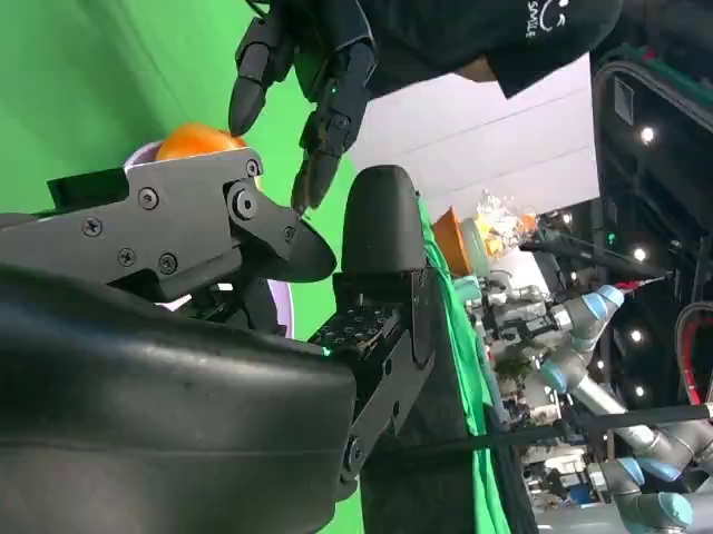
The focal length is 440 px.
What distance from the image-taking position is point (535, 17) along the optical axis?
66.7 cm

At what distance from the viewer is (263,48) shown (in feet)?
0.989

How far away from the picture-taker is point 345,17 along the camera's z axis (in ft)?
0.932

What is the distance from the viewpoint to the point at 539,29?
0.680 m

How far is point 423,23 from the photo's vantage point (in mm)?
682
